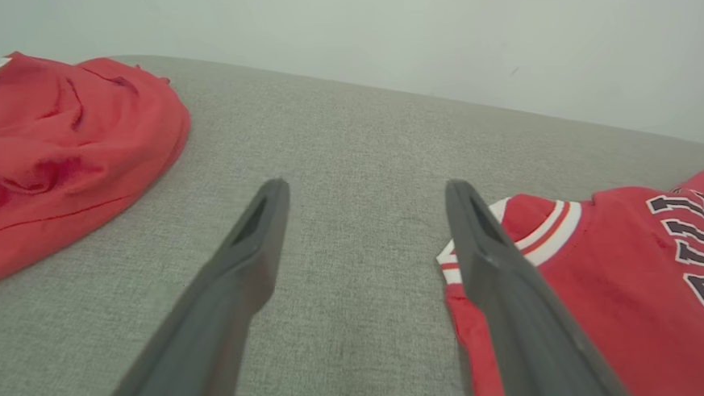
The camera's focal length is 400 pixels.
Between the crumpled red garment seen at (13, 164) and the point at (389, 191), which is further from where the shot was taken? Of the point at (389, 191) and the crumpled red garment seen at (13, 164), the camera is farther from the point at (389, 191).
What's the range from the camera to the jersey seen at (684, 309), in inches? Relative to the camera, the jersey seen at (684, 309) sits at a depth of 7.6 in.
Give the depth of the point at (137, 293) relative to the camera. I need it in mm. The range from the camera to the point at (137, 293) is 196 mm.
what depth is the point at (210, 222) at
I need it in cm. The point at (210, 222) lies at roughly 23.5 cm from the camera.
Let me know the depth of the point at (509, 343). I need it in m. The camera is separated from the point at (509, 343) by 0.072 m.
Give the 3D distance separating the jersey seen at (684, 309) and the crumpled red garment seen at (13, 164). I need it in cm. The distance of the jersey seen at (684, 309) from the crumpled red garment seen at (13, 164) is about 35.3 cm.
